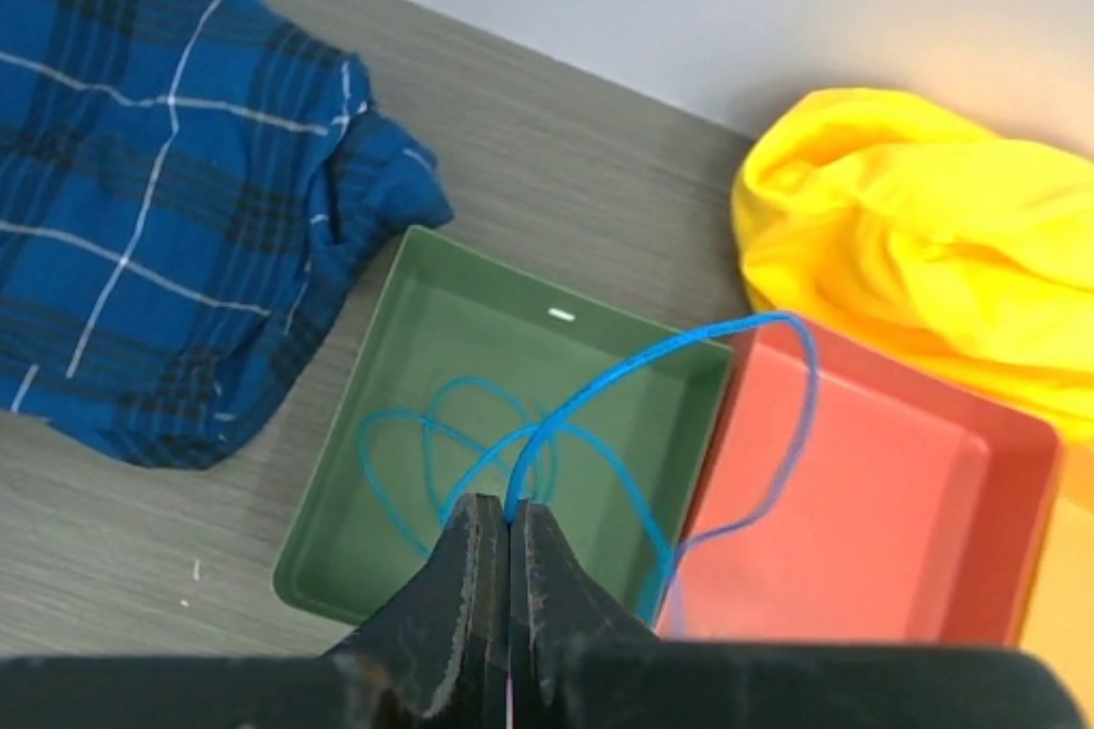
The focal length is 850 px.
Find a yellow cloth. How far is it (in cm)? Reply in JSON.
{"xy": [1035, 275], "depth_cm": 42.8}
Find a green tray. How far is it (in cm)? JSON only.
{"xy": [460, 316], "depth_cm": 48.7}
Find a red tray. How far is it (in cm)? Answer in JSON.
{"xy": [902, 532], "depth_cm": 49.7}
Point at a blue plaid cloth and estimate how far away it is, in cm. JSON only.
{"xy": [121, 189], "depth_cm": 42.9}
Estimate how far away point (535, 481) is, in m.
0.47
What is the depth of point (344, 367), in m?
0.47
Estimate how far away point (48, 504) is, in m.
0.43
